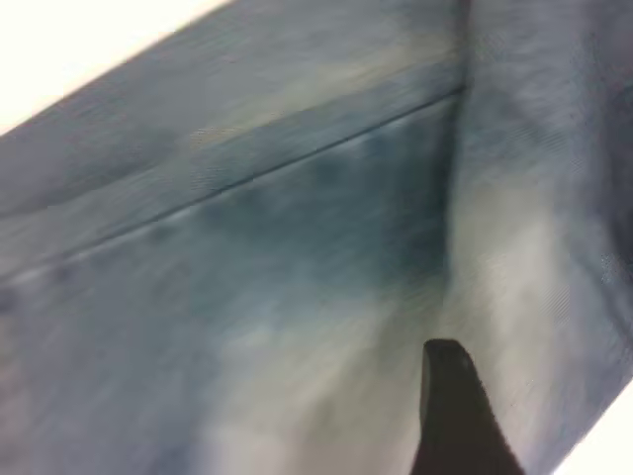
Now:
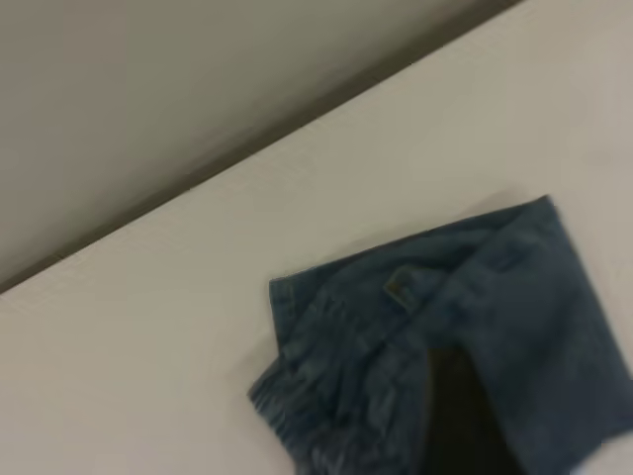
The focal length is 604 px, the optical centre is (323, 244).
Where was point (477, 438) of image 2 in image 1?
on the gripper
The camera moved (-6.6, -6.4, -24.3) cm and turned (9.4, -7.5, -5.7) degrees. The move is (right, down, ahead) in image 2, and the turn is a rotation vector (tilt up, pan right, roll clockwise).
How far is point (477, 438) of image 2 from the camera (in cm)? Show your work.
Same point in image 1: it moves with the camera, so can't triangulate
Estimated depth ≈ 9.0 cm
